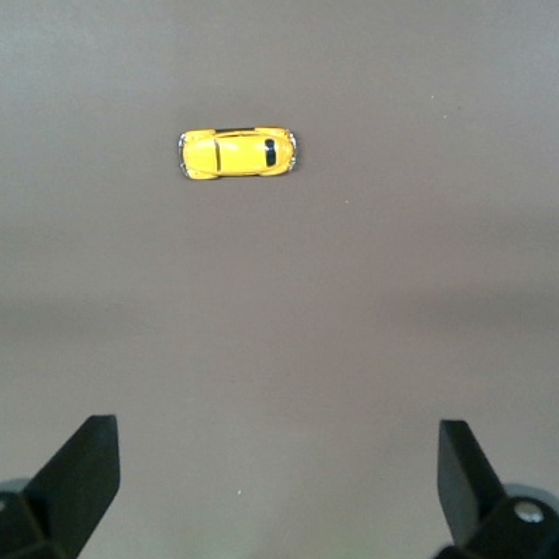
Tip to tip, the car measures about 0.112 m.
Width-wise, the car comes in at 0.046 m.
